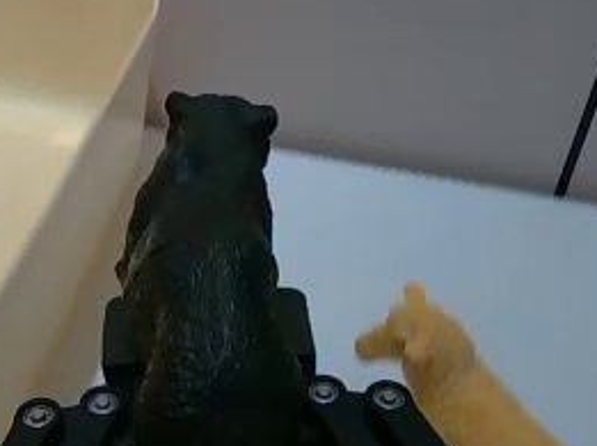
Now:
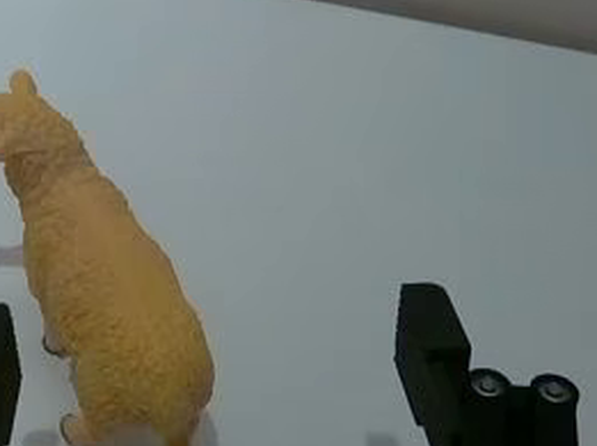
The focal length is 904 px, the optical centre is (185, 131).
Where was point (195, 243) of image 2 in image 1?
hidden
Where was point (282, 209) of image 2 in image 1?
[595, 401]
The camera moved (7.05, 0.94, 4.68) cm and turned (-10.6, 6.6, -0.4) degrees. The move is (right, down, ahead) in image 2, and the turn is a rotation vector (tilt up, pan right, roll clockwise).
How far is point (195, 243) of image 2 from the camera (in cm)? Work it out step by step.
Same point in image 1: hidden, so can't triangulate
Depth ≈ 26.3 cm
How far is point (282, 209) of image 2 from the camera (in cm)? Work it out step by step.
Same point in image 1: (595, 401)
Lens distortion: small
Corrected for the turn = (595, 401) rotated by (10.6, -6.6, 0.4) degrees = (462, 221)
Shift in x = 462 - 282 = 180 px
Pixels from centre = 462 - 185 = 277 px
Depth = (focal length · move right - pixels from centre · move ahead) / shift = (904 · 7.05 - 277 · 4.68) / 180 = (6373.2 - 1296.36) / 180 = 5076.84 / 180 = 28.2 cm
